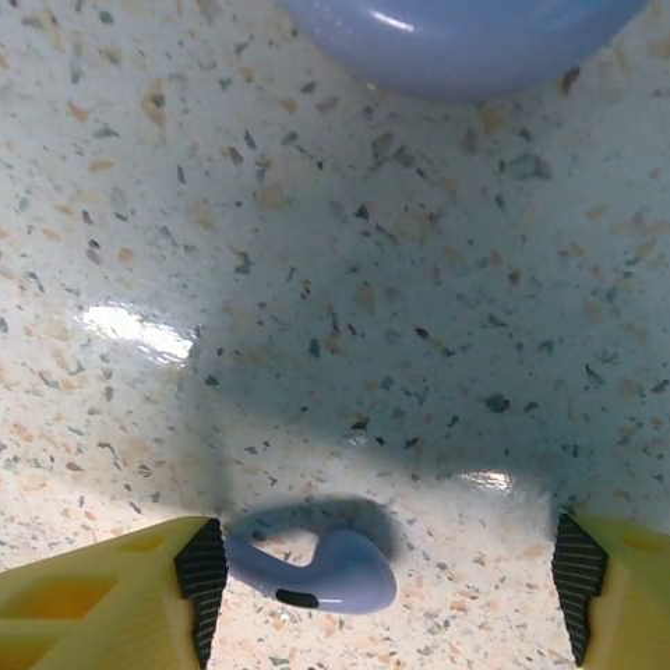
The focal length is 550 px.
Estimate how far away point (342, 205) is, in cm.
8.0
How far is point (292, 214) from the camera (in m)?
0.081
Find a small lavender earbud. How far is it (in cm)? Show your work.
Pixel: (348, 578)
Opposite edges: (229, 571), (391, 571)
Span in pixels = 391 − 229 = 162 px
Actual span ≈ 2.9 cm
Depth = focal length × actual span / span in pixels = 550 × 2.9 / 162 = 9.8 cm
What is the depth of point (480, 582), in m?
0.102
